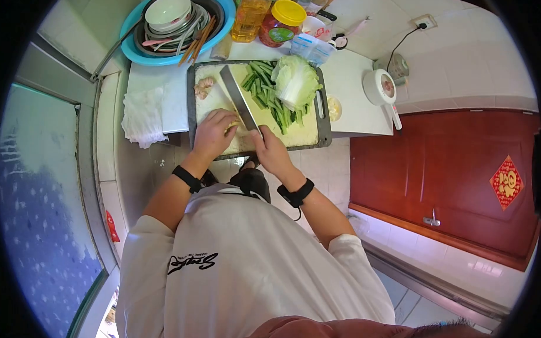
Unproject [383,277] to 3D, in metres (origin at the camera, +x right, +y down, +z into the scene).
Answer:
(0.800, 0.757, 0.914)

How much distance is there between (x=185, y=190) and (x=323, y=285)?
31.8 cm

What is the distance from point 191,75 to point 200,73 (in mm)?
25

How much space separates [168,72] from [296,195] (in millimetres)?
468

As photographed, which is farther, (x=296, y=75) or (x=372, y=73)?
(x=372, y=73)

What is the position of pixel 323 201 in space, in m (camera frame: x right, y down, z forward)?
(0.118, 0.072, 0.386)

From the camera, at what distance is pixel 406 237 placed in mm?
977

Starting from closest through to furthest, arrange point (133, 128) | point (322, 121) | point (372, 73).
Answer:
1. point (133, 128)
2. point (322, 121)
3. point (372, 73)

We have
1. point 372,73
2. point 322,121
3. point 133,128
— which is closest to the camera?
point 133,128

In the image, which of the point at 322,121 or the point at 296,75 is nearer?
the point at 296,75

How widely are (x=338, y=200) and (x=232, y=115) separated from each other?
141.8 cm

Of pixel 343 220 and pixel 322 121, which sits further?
pixel 322 121

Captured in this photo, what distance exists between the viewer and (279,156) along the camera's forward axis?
389mm

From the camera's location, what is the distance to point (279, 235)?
304mm

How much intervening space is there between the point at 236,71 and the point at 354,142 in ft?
4.602

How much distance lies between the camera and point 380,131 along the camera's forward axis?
32.44 inches

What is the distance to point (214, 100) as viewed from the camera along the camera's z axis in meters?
0.431

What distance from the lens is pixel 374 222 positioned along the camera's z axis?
4.297 feet

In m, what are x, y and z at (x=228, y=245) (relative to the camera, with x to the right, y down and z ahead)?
(-0.065, 0.116, 0.252)

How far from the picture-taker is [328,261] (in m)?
0.262

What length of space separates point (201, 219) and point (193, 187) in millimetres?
80

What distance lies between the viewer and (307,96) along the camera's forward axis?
1.523 feet

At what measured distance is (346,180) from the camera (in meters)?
1.548
